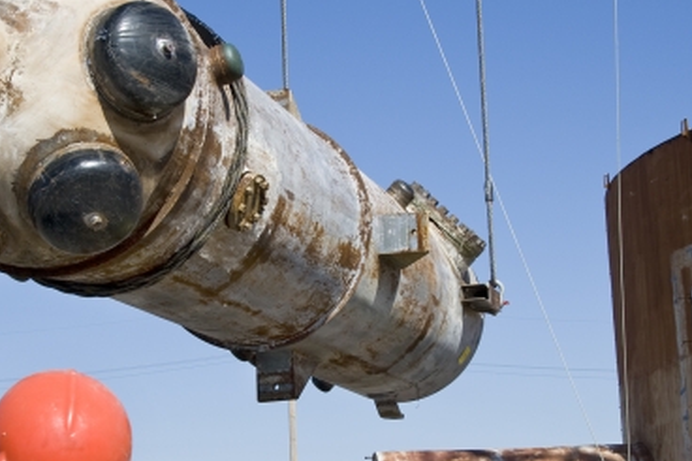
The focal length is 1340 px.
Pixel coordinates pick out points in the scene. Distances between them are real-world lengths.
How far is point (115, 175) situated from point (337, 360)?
2509 mm

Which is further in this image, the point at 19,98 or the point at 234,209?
the point at 234,209

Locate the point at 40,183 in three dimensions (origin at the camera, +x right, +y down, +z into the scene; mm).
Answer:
(-931, -143, 4033)

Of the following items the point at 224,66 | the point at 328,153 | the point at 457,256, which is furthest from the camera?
the point at 457,256

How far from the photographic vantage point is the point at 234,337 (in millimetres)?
5846

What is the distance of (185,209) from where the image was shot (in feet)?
15.4

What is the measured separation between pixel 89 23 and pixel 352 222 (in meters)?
1.80

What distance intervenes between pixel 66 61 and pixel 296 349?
89.1 inches

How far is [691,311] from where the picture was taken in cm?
1811

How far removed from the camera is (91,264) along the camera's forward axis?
4697 mm

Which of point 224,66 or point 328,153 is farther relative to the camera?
point 328,153

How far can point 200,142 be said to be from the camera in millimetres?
4615

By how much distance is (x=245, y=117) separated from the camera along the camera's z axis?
16.3 ft

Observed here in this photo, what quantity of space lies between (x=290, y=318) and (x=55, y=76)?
1.87 metres

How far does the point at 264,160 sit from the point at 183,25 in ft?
2.69

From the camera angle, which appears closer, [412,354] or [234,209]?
[234,209]

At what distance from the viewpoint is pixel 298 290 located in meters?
5.51

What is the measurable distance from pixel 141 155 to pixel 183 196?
0.32 meters

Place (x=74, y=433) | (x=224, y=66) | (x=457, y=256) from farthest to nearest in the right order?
(x=457, y=256)
(x=224, y=66)
(x=74, y=433)

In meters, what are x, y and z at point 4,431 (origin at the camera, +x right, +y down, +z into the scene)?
(-0.61, 0.36, 2.36)

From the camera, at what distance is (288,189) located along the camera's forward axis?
5176mm

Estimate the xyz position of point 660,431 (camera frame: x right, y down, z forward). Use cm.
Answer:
(436, 279, 1866)

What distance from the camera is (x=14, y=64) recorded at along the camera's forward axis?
415cm
